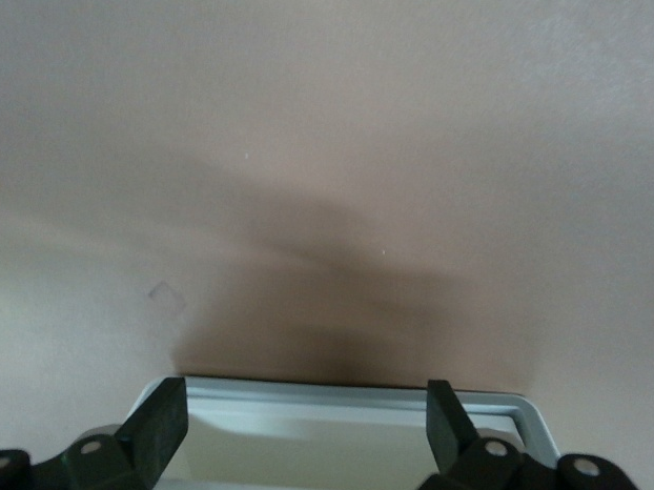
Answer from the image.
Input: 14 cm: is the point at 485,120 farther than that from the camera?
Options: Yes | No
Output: Yes
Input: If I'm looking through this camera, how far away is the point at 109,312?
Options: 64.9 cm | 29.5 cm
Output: 29.5 cm
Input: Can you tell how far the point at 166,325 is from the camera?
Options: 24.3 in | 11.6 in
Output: 11.6 in
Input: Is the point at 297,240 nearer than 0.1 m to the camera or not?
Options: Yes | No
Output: No
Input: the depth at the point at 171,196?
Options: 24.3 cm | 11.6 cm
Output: 24.3 cm
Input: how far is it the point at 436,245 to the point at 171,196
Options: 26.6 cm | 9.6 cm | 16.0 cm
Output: 16.0 cm
